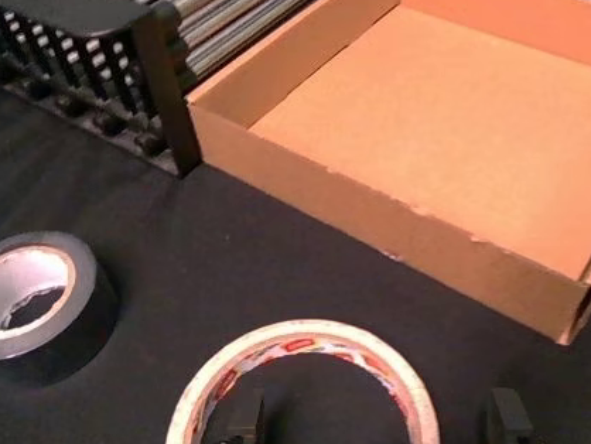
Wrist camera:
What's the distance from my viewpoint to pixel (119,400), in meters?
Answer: 0.213 meters
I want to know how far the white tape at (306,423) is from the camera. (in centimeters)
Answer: 19.8 centimeters
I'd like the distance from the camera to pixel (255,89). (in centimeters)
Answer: 30.3 centimeters
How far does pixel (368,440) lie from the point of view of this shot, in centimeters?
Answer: 19.1 centimeters
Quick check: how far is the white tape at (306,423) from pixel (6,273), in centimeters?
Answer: 13.6 centimeters
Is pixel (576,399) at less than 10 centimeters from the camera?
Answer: nope
